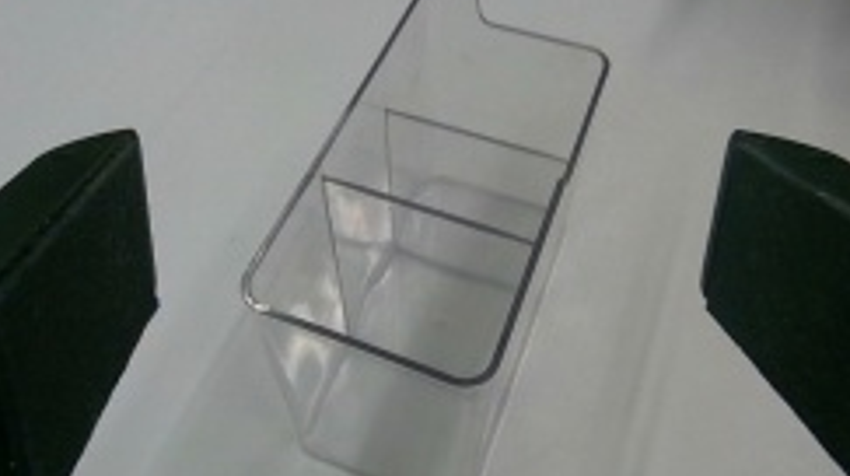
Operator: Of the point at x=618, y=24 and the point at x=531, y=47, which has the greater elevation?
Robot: The point at x=531, y=47
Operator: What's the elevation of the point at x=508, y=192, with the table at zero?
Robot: 2.5 centimetres
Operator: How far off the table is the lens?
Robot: 25.7 centimetres
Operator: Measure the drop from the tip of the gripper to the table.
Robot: 16.5 centimetres
